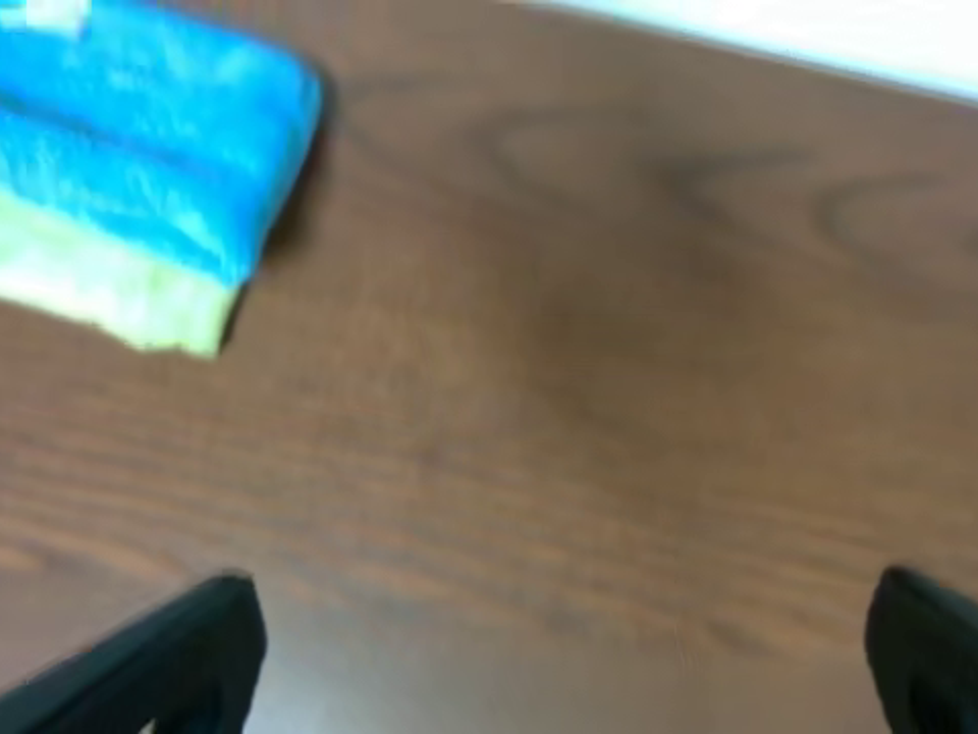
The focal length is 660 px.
In this wrist-cam shot, is the green cloth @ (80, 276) on the left or the right side of the fingers? Left.
What distance along the pointing axis separates the jaws from the green cloth? About 20.1 centimetres.
